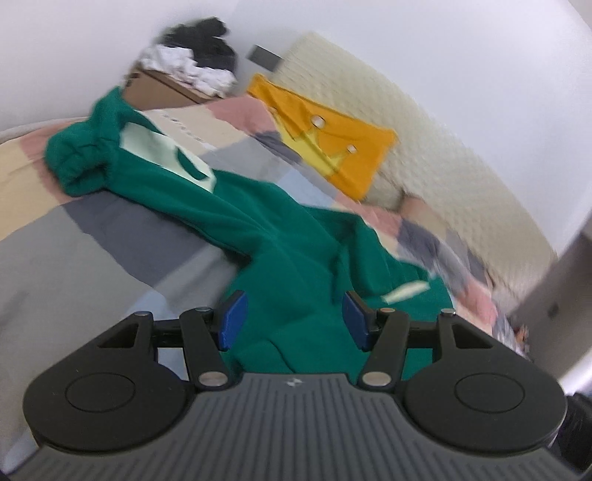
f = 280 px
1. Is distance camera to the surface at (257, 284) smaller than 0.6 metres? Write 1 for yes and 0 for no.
1
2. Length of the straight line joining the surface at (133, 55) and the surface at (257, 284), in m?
1.151
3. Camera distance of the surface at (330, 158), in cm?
99.1
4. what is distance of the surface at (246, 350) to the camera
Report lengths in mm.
238
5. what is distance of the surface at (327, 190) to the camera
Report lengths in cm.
87.1
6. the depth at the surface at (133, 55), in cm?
83.9
